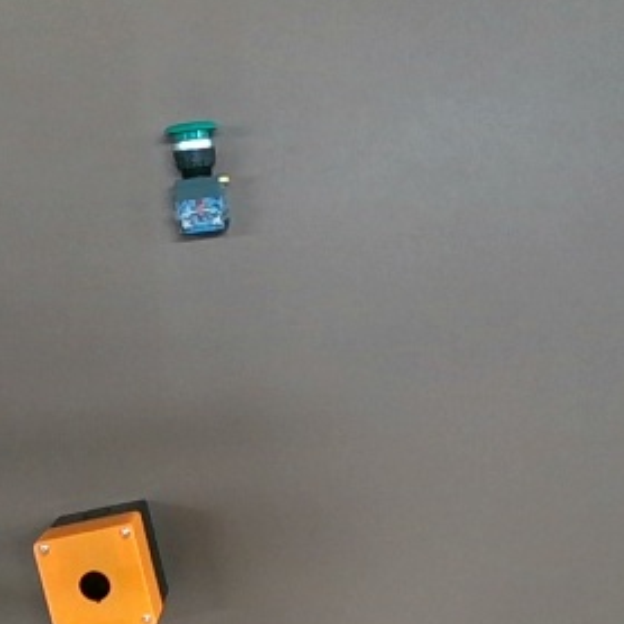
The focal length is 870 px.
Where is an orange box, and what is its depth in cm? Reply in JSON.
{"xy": [97, 557], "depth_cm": 59.9}
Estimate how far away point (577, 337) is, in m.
0.640
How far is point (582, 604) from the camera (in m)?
0.661
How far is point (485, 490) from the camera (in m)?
0.653
